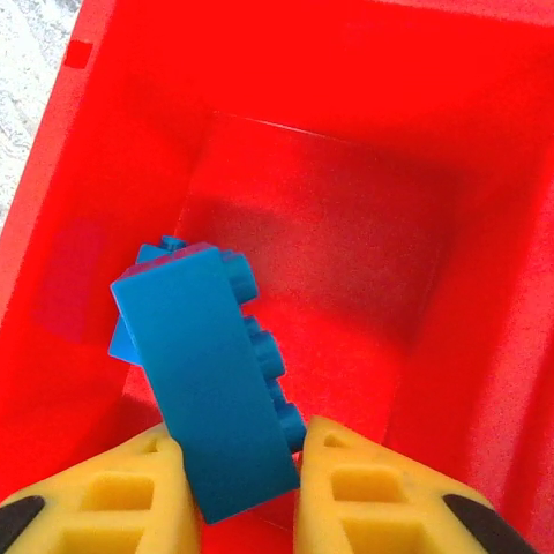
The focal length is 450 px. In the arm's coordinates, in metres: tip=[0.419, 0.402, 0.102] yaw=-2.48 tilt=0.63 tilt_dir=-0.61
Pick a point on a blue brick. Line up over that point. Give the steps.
Blue brick: at (202, 381)
Where the gripper would land: (243, 448)
Gap right in the picture ≈ -0.003 m
Gap up in the picture ≈ 0.015 m
Picture right, in the arm's axes = (cos(yaw), sin(yaw)) = (cos(-2.48), sin(-2.48)) = (-0.789, -0.614)
Picture up, in the arm's axes = (-sin(yaw), cos(yaw)) = (0.614, -0.789)
Move = gap right × picture right + gap up × picture up = -0.003 × (-0.789, -0.614) + 0.015 × (0.614, -0.789) = (0.012, -0.010) m
Goal = tip + move = (0.419, 0.402) + (0.012, -0.010) = (0.431, 0.392) m
Distance to move = √(0.012² + (-0.010)²) = 0.016 m
Lined up before moving (within 0.02 m)? 0.016 < 0.02, so yes
